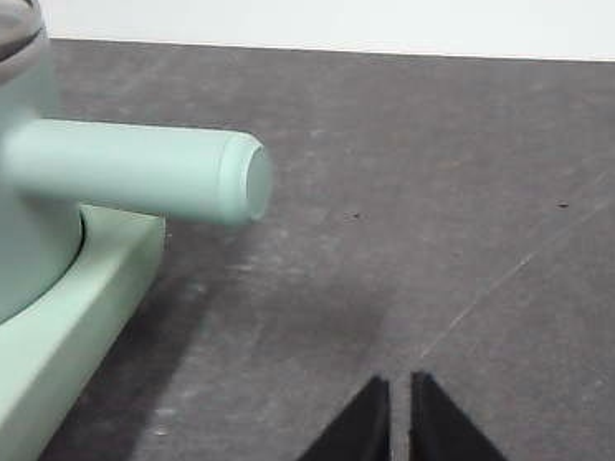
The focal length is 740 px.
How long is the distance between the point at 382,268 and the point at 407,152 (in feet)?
0.493

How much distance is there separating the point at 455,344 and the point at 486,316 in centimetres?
2.8

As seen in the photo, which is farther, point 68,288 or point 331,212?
point 331,212

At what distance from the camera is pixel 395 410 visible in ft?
1.004

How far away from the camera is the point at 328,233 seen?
430 millimetres

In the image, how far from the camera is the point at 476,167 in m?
0.497

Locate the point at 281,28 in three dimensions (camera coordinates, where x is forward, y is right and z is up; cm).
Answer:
(72.7, -2.4, 19.5)

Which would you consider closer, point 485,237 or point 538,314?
point 538,314

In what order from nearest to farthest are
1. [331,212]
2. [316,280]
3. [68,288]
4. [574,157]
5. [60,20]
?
[68,288] < [316,280] < [331,212] < [574,157] < [60,20]

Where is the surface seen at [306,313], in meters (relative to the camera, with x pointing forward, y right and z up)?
(0.365, 0.000, -0.040)

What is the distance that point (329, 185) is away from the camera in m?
0.480

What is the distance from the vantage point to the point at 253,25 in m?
0.730

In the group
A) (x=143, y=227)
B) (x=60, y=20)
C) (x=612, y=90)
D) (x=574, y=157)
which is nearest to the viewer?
(x=143, y=227)

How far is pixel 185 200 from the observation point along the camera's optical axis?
0.242 metres

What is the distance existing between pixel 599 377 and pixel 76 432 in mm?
217

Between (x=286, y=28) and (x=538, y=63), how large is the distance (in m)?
0.243

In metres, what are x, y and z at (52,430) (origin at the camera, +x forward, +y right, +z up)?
(0.269, -0.086, -0.068)

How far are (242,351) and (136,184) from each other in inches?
4.82

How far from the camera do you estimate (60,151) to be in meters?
0.255

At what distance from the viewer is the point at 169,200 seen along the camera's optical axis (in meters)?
0.244

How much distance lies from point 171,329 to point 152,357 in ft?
0.068

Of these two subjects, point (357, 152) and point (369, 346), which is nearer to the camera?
point (369, 346)

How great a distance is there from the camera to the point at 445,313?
0.360 meters
